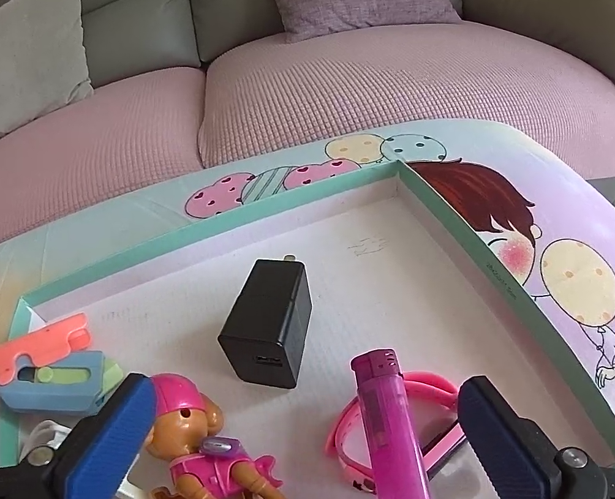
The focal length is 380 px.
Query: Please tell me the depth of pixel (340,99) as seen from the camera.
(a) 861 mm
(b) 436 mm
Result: (b) 436 mm
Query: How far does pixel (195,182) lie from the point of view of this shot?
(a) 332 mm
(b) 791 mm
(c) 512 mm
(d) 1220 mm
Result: (a) 332 mm
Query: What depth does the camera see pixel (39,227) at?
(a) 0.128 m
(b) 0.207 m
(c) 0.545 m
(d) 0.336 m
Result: (d) 0.336 m
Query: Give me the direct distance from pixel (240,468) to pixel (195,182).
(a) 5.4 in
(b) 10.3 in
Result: (b) 10.3 in
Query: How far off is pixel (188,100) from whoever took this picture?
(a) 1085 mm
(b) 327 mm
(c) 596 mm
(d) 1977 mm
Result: (c) 596 mm
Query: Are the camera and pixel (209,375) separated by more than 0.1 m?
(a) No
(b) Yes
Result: (b) Yes
